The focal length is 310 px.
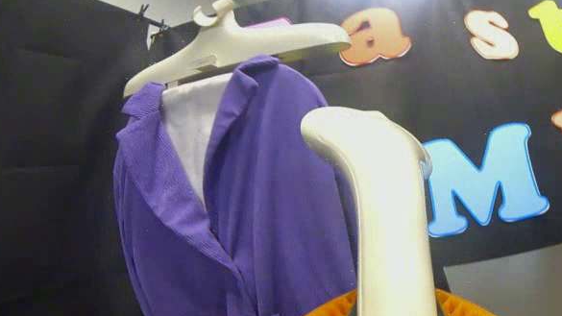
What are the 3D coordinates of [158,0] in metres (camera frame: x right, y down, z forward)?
(-0.972, -1.176, 1.814)

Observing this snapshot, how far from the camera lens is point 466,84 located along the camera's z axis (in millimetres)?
785

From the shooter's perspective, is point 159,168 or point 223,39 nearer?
point 159,168

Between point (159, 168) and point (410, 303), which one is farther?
point (159, 168)

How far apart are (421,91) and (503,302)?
2.311 ft

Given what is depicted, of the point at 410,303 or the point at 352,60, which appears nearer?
the point at 410,303

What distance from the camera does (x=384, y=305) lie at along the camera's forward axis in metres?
0.098

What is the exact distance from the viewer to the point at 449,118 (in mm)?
792

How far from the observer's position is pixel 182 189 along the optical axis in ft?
1.231

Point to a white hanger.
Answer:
(232, 48)

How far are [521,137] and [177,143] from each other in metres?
0.859

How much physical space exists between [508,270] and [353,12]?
98.9 cm

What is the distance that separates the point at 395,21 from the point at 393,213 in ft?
3.260

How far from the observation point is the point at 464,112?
2.546ft

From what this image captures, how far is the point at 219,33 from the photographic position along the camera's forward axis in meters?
0.438

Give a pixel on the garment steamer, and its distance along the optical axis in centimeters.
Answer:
(386, 256), 11.2 centimeters

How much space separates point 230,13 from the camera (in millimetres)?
456

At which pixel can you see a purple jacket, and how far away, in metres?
(252, 209), 0.342 metres

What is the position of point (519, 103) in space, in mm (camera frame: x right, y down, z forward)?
(679, -192, 713)

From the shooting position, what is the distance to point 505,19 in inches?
29.79
